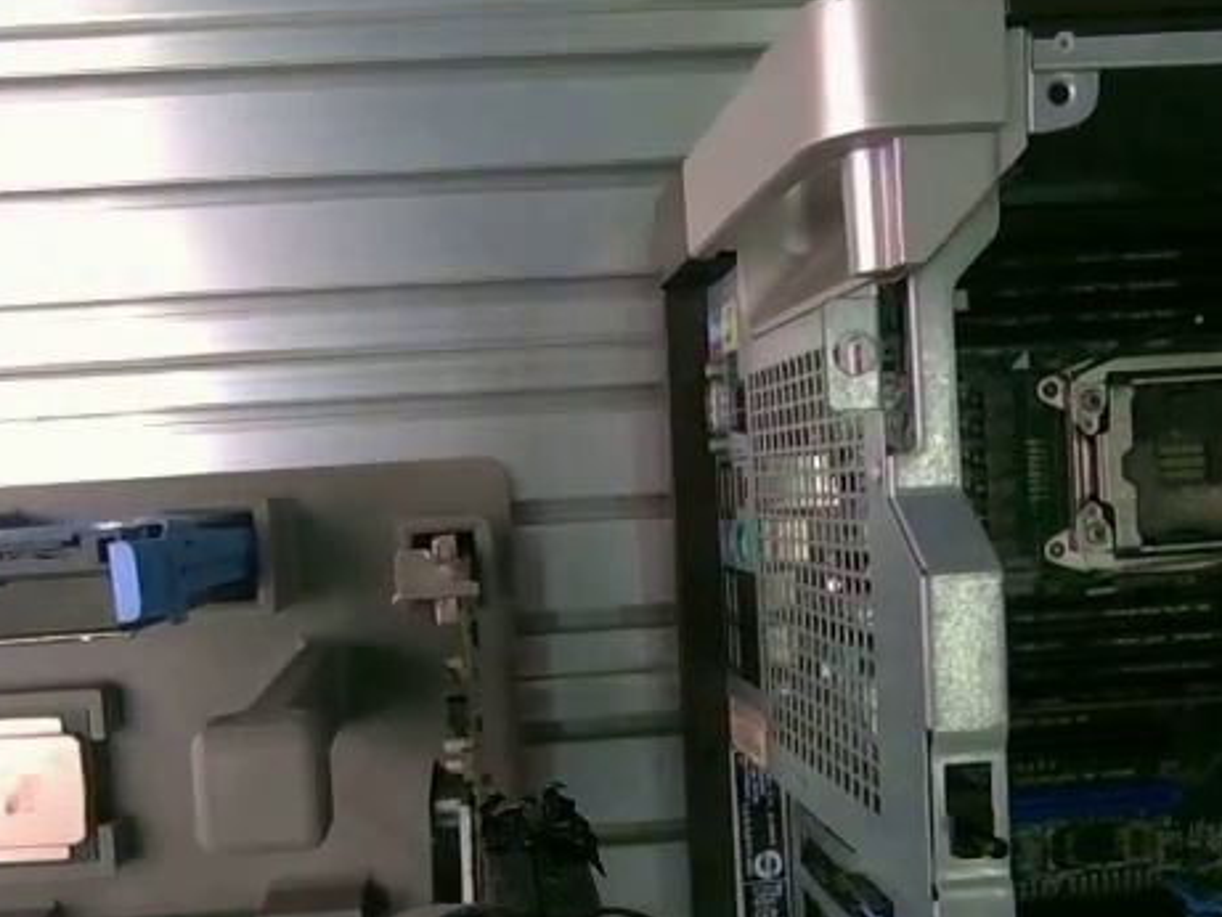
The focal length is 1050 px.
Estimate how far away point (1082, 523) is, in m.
0.36
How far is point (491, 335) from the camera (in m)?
0.37
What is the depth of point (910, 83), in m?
0.21
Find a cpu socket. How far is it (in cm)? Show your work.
Pixel: (1186, 446)
Endpoints: (1178, 357), (1187, 569)
Size in pixels = sqrt((1187 - 1178)^2 + (569 - 357)^2) = 212 px
Actual size ≈ 7.4 cm
Distance = focal length * actual size / size in pixels = 1050 * 7.4 / 212 = 36.7 cm
